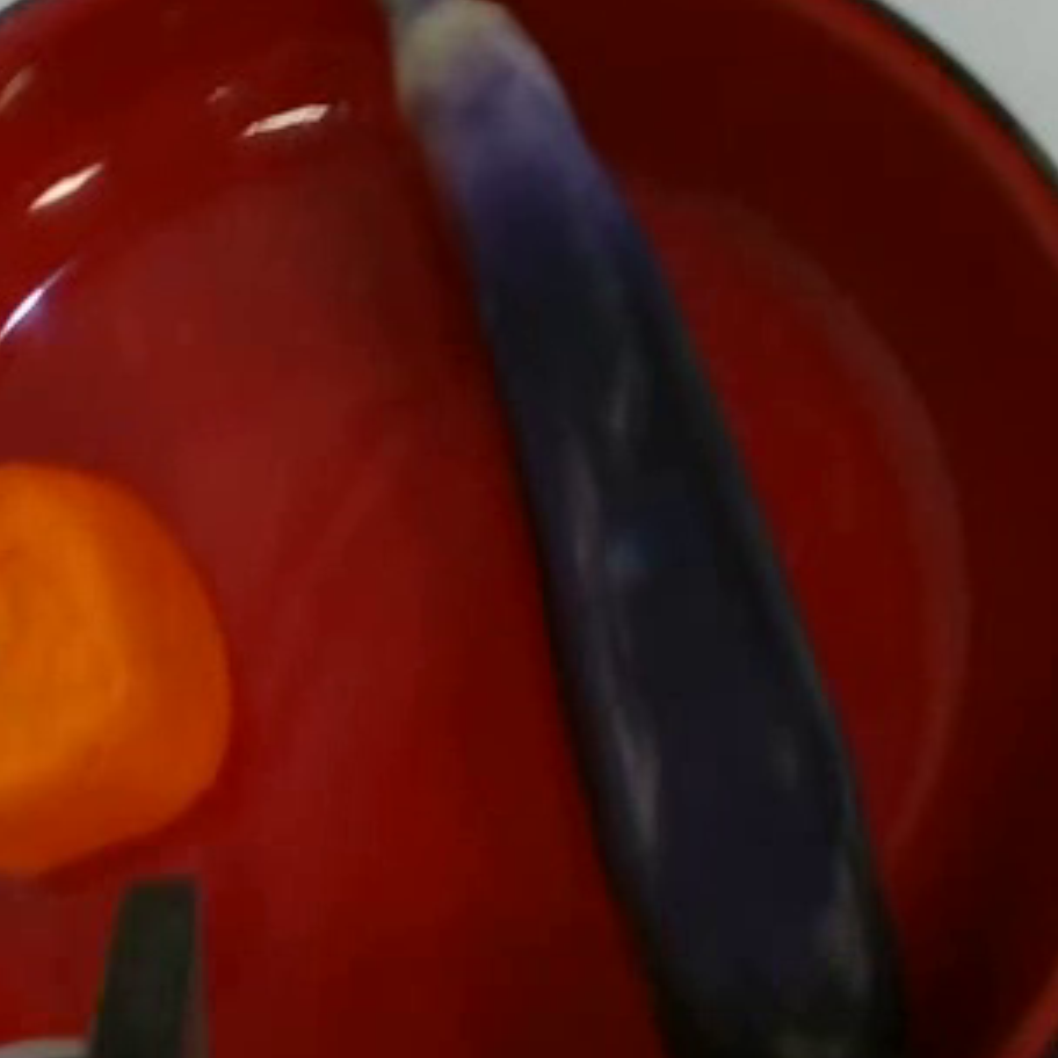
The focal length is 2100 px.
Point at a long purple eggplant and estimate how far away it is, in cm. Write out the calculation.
Pixel: (649, 551)
Opposite edges: (538, 555), (753, 498)
Span in the image = sqrt((753 - 538)^2 + (555 - 498)^2) = 222 px
Real span ≈ 3.4 cm
Distance from the camera = focal length * real span / span in the image = 2100 * 3.4 / 222 = 32.2 cm
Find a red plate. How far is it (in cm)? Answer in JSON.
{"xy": [304, 186], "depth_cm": 38.8}
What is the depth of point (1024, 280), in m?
0.332
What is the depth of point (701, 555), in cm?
31.6
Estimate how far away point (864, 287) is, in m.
0.359
